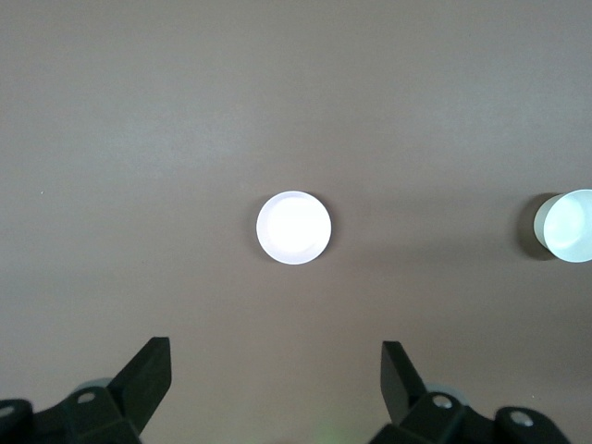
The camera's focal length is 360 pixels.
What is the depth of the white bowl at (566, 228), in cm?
58.9
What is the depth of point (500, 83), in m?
0.578
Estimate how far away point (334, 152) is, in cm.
59.9
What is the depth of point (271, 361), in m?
0.657
